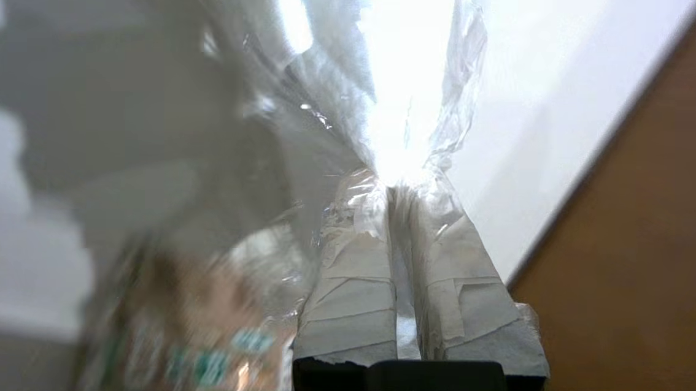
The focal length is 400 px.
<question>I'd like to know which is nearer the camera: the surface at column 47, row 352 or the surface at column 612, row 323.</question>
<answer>The surface at column 612, row 323 is closer.</answer>
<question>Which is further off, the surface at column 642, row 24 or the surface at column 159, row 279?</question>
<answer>I'd go with the surface at column 159, row 279.</answer>
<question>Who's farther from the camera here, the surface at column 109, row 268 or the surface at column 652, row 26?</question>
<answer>the surface at column 109, row 268</answer>
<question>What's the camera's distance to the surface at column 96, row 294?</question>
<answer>37.5 cm.</answer>
